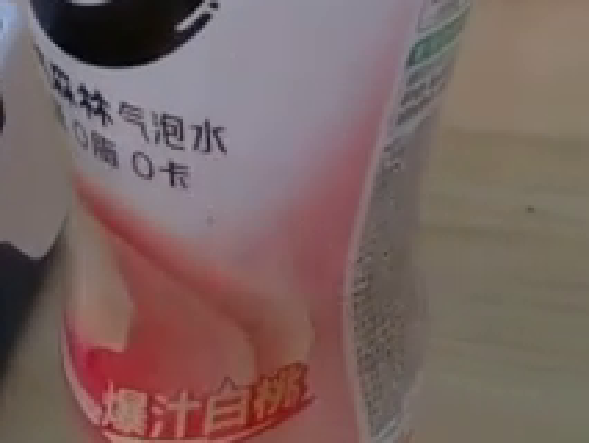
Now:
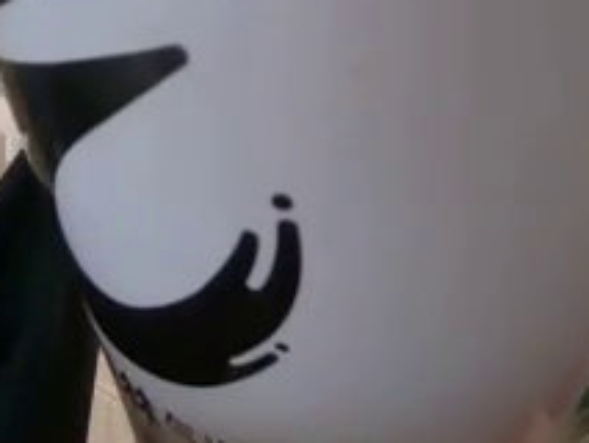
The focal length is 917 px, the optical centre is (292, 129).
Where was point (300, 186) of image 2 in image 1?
moved
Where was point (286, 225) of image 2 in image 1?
moved
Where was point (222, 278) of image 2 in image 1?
on the gripper
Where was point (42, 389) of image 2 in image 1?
on the gripper
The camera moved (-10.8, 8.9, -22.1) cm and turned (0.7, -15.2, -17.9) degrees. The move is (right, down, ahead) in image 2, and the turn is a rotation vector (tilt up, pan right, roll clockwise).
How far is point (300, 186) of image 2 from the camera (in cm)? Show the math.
Same point in image 1: it moved, so can't triangulate
Estimated depth ≈ 6.6 cm
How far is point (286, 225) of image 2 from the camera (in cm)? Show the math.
Same point in image 1: it moved, so can't triangulate
Estimated depth ≈ 6.8 cm
